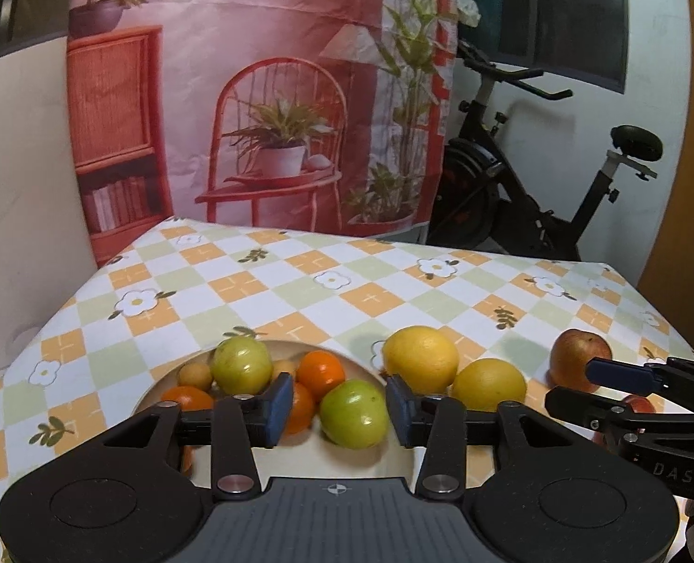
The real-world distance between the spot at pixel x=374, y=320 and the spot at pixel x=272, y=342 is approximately 4.9 inches.
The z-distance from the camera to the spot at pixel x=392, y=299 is 16.0 inches.
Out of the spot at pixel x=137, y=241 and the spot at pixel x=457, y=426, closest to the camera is the spot at pixel x=457, y=426.
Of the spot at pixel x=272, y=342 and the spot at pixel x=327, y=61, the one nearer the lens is the spot at pixel x=272, y=342.
